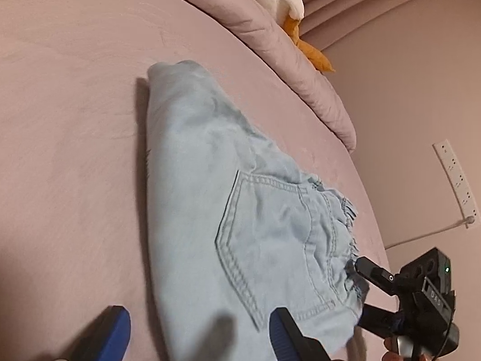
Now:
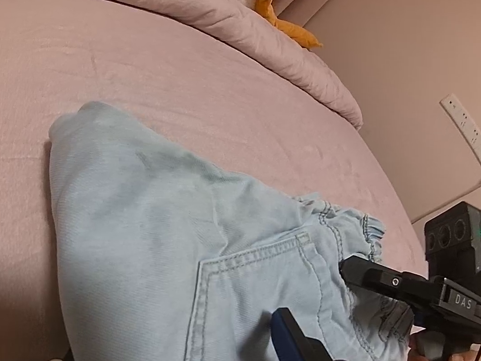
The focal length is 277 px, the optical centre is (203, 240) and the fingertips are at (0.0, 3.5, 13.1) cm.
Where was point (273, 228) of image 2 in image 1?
[283, 173]
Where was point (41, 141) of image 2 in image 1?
[133, 75]
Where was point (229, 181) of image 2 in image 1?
[258, 138]
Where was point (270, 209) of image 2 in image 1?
[282, 159]
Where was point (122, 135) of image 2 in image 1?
[207, 85]
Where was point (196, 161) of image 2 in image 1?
[241, 116]
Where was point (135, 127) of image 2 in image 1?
[214, 83]
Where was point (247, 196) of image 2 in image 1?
[268, 149]
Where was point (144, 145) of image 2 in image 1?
[217, 95]
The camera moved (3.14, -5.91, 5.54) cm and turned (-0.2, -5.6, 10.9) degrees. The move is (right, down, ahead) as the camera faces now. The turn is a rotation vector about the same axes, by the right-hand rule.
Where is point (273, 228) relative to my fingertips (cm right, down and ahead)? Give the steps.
Match in image 1: (283, 173)
Lens distortion: too large to triangulate
Depth by eye ≈ 14.8 cm
Right of the camera ≈ 3.9 cm
Down from the camera ≈ -0.7 cm
Offset = (right, down, depth) - fingertips = (3.9, -0.7, 14.8) - (0.0, 3.5, 13.1) = (3.9, -4.2, 1.7) cm
Between the fingers? no
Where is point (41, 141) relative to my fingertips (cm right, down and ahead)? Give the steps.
Match in image 1: (133, 75)
Lens distortion: too large to triangulate
Depth by eye ≈ 12.5 cm
Right of the camera ≈ -8.8 cm
Down from the camera ≈ -5.4 cm
Offset = (right, down, depth) - fingertips = (-8.8, -5.4, 12.5) - (0.0, 3.5, 13.1) = (-8.8, -8.9, -0.6) cm
Between the fingers? no
